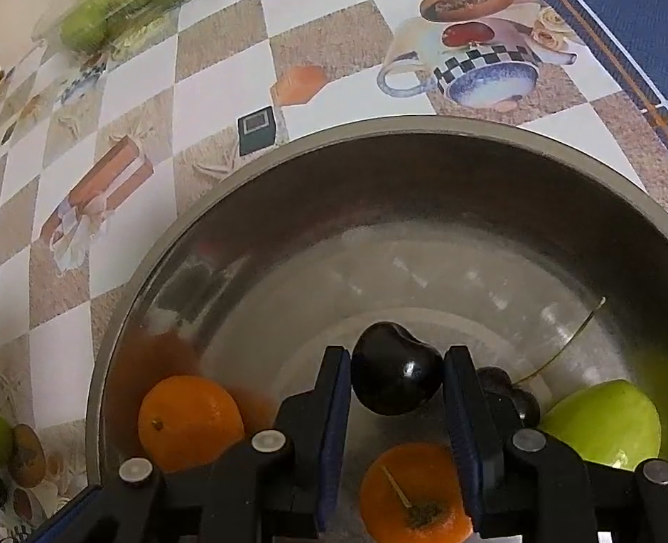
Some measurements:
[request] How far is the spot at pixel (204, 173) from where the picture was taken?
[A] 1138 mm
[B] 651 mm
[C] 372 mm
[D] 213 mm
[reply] D
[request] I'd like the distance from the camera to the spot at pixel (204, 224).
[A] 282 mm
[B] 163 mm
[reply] B
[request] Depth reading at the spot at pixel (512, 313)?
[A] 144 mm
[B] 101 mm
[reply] A
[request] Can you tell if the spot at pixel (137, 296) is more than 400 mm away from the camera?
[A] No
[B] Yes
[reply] A
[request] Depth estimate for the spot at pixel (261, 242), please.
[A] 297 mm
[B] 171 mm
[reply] B
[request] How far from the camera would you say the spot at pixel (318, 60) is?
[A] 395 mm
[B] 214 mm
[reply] B
